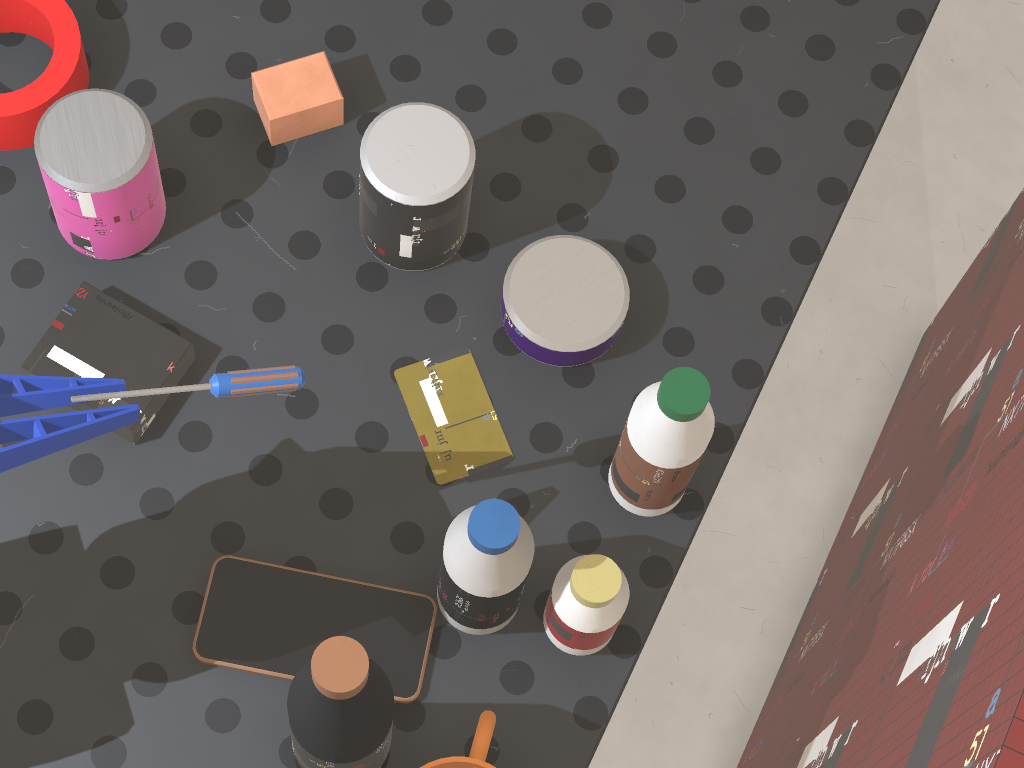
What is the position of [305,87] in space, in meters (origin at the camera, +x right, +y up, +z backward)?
(-0.141, 0.202, -1.395)

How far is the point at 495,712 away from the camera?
1.292 metres

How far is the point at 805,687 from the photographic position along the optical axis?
5.537ft

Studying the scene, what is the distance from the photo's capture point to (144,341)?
133.3 cm

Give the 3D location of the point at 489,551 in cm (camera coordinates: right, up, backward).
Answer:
(-1.3, -9.6, -117.6)

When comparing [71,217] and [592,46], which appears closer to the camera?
[71,217]

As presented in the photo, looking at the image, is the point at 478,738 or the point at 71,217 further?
the point at 71,217

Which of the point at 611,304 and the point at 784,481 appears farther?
the point at 784,481

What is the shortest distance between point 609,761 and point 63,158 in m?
0.911

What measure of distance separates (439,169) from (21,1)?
329 millimetres

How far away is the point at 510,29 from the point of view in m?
1.470

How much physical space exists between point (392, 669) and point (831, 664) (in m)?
0.438

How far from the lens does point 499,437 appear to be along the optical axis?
53.42 inches

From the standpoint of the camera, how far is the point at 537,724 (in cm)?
129.1

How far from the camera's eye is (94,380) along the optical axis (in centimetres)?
107.8

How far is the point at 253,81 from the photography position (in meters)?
1.401

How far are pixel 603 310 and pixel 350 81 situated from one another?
10.06 inches

